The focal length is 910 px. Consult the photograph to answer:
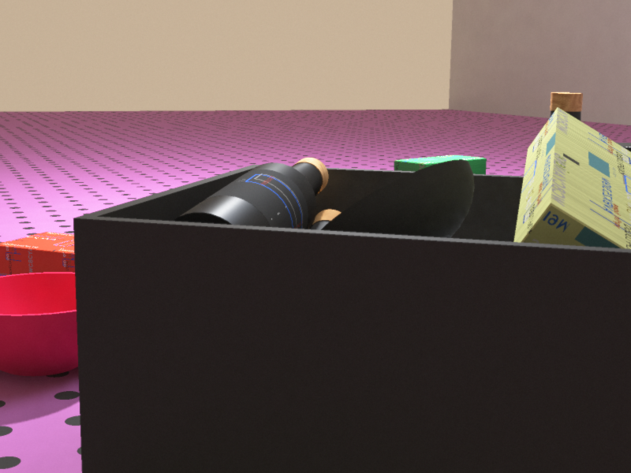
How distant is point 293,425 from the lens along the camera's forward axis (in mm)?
481

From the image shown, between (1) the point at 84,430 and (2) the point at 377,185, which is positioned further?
(2) the point at 377,185

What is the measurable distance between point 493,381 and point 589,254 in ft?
0.256

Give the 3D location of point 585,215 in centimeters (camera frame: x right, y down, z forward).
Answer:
(14.5, -1.1, 49.0)

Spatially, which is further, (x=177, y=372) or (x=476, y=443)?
(x=177, y=372)

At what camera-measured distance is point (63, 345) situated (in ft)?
2.358

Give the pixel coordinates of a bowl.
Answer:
(38, 333)

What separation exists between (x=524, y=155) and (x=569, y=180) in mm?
2300

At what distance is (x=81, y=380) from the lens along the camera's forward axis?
510mm

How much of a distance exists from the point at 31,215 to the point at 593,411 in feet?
4.158

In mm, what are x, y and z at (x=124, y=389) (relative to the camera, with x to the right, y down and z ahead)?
(-105, 85, 504)

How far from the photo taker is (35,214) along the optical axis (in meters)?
1.559

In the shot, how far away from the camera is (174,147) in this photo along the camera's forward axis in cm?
285.8

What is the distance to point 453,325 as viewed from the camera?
1.474 feet

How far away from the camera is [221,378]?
48.7cm

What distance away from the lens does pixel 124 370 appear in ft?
1.648

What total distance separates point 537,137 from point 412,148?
2.328 meters

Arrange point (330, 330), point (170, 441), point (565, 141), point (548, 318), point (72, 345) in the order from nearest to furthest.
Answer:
point (548, 318), point (330, 330), point (170, 441), point (565, 141), point (72, 345)
